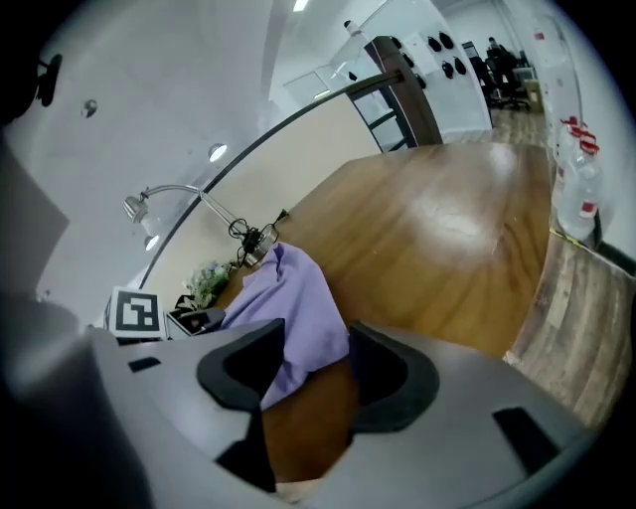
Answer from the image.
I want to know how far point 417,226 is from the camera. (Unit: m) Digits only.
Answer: 0.149
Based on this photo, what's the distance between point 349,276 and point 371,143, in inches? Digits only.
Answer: 26.3
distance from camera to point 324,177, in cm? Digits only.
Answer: 55.2
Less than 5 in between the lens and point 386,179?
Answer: No.
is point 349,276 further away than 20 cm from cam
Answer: No.
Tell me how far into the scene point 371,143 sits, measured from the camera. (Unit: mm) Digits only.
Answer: 563
